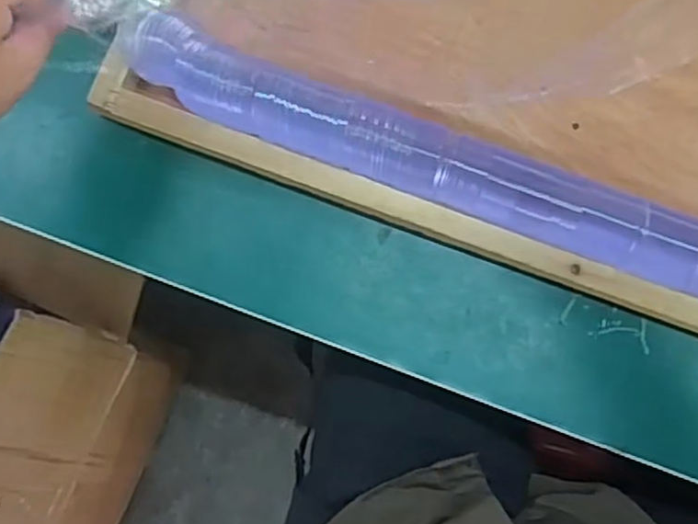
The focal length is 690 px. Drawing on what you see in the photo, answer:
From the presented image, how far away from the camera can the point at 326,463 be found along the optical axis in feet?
1.72

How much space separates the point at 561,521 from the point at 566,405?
0.392 feet

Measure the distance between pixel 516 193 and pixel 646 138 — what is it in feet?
0.39

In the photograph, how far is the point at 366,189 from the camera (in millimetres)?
431

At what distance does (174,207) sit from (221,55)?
0.341ft

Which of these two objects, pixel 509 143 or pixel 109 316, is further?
pixel 109 316

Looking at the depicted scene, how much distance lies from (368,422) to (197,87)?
257 mm

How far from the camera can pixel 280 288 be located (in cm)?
45.3

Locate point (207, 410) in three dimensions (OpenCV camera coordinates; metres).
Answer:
(-0.225, 0.240, 1.140)

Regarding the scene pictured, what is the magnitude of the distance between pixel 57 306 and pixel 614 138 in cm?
69.9

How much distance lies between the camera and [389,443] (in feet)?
1.61

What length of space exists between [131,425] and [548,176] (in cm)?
71.8

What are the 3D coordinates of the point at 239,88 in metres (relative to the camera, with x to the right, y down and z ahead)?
(-0.064, -0.103, 0.417)

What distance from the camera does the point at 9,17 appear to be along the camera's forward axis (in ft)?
1.08

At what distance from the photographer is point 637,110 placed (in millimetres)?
451

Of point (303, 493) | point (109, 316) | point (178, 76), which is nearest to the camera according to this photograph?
point (178, 76)

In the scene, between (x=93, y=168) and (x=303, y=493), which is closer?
(x=93, y=168)

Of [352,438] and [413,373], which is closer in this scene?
[413,373]

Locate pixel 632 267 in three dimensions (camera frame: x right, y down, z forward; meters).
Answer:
(0.171, 0.004, 0.405)

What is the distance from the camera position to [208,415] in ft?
3.74

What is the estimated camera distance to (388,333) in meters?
0.44

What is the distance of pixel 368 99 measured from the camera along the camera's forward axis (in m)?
0.42

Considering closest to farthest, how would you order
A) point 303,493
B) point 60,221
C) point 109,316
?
point 60,221 → point 303,493 → point 109,316
